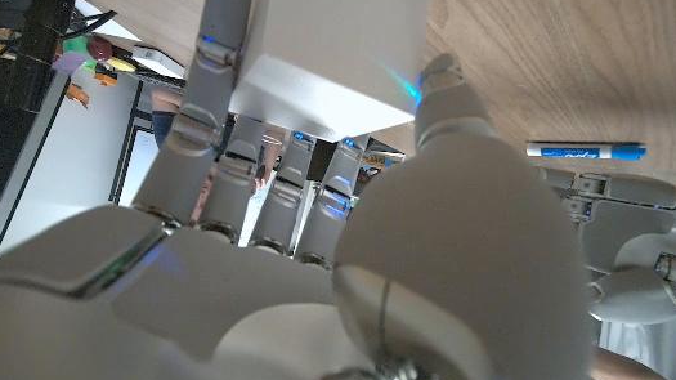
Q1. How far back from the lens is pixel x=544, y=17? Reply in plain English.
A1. The depth is 20.5cm.

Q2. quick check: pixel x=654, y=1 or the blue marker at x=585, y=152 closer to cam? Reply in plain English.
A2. Looks like pixel x=654, y=1.

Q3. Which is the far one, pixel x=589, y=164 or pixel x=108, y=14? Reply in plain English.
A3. The farther one is pixel x=589, y=164.

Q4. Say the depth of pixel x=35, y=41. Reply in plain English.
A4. 33.9cm from the camera.

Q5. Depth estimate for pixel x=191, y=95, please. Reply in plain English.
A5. Its depth is about 9.1cm.

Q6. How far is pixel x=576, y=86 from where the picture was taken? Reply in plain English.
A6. That's 28.1cm.

